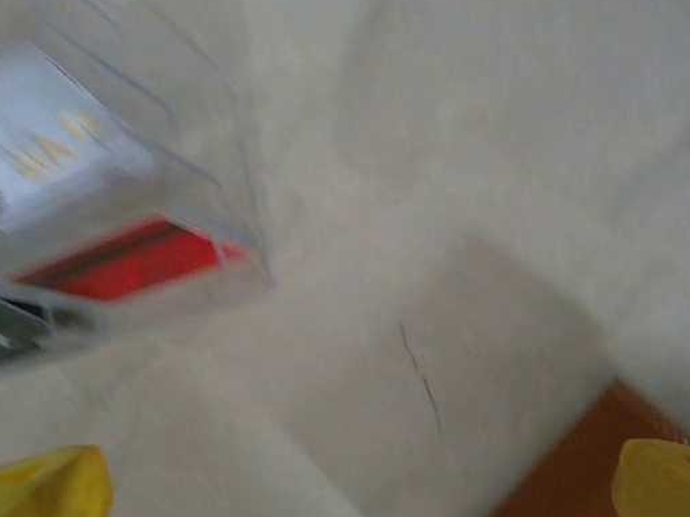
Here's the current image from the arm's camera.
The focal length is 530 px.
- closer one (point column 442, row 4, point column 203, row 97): point column 442, row 4
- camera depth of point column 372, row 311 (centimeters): 20.9
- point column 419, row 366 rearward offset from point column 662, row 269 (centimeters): 3.1
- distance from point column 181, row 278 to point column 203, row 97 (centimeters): 8.6
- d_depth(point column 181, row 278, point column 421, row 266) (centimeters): 4.1
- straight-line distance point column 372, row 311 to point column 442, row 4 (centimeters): 12.3
